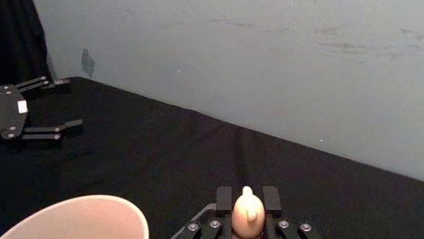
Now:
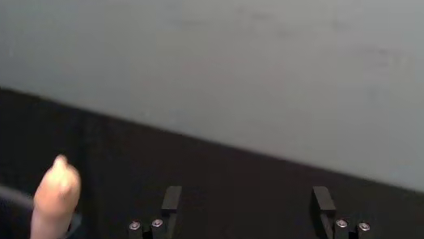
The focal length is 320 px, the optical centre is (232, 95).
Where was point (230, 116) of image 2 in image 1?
[386, 139]
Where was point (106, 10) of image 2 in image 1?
[262, 37]
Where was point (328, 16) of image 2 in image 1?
out of view
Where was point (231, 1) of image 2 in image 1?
[393, 22]
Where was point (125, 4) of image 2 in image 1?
[280, 31]
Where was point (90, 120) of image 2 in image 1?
[244, 136]
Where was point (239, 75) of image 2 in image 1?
[400, 98]
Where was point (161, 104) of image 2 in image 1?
[311, 123]
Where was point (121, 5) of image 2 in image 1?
[276, 32]
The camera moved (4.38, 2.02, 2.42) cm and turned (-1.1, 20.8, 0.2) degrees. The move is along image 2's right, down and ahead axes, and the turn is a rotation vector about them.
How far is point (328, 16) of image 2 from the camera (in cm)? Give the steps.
In image 1: out of view, so can't triangulate
Depth ≈ 34.3 cm
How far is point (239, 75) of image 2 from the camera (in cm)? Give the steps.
In image 1: (400, 98)
Lens distortion: small
Corrected for the turn = (400, 98) rotated by (1.1, -20.8, -0.2) degrees = (271, 91)
Disparity in x = 271 - 239 = 32 px
Pixels from centre = 271 - 232 = 39 px
Depth = (focal length * move right - pixels from centre * move ahead) / disparity = (320 * 4.38 - 39 * 2.42) / 32 = (1401.6 - 94.38) / 32 = 1307.22 / 32 = 40.9 cm
